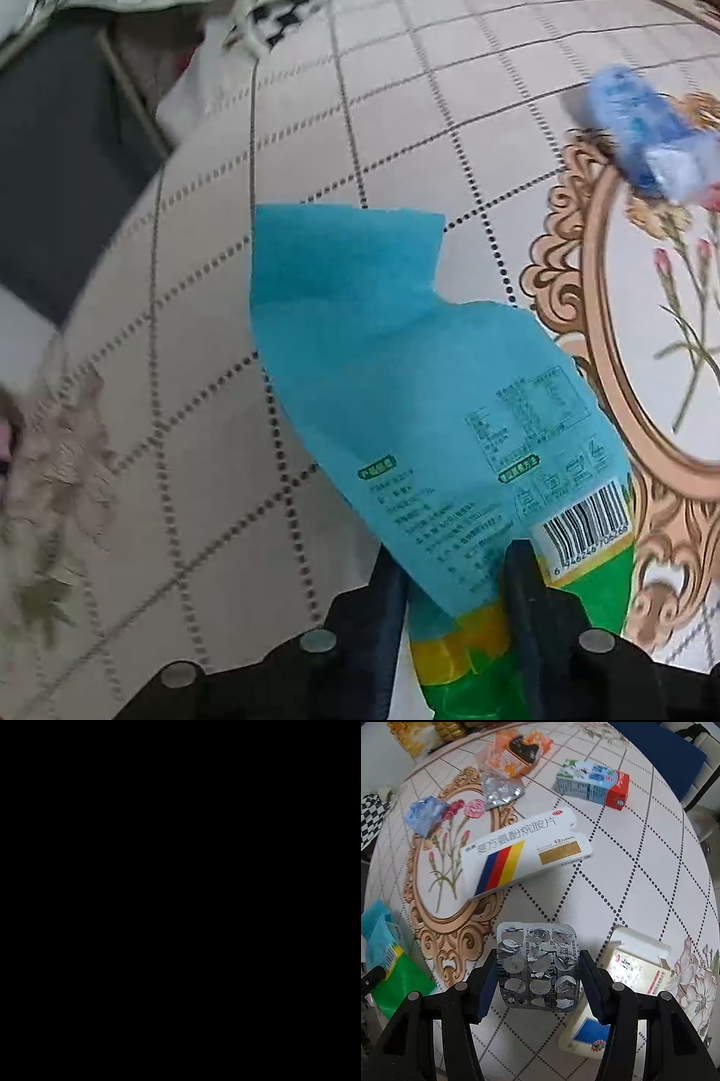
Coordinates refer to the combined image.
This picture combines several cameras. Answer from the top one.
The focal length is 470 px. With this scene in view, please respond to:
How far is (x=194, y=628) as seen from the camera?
0.568 feet

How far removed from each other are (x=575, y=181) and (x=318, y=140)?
149 millimetres

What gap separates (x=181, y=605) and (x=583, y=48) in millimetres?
456

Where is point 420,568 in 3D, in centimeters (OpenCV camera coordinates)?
(1.3, 4.9, 10.3)

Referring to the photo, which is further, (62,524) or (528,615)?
(62,524)

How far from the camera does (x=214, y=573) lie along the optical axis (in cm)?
18.1

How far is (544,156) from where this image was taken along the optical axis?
0.797ft

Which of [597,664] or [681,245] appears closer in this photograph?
[597,664]

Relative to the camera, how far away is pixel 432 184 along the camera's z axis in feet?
0.781

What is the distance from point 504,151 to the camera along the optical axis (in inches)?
9.64

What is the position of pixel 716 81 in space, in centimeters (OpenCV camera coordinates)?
(30.2, -28.1, 28.2)

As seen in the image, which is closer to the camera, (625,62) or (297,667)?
(297,667)

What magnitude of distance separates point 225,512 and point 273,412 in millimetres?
48

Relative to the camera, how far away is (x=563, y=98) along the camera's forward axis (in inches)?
10.34

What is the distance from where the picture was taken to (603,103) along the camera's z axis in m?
0.251

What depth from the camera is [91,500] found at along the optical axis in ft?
0.641

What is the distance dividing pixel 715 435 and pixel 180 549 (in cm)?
26.2
